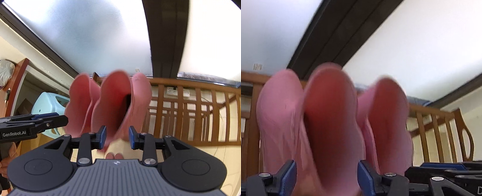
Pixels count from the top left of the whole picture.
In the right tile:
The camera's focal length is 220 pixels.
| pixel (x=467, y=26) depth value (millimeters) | 757 |
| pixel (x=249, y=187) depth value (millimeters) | 82 |
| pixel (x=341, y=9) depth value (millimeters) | 610 |
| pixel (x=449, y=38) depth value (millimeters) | 823 |
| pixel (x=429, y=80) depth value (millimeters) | 1140 |
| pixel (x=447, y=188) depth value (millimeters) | 90 |
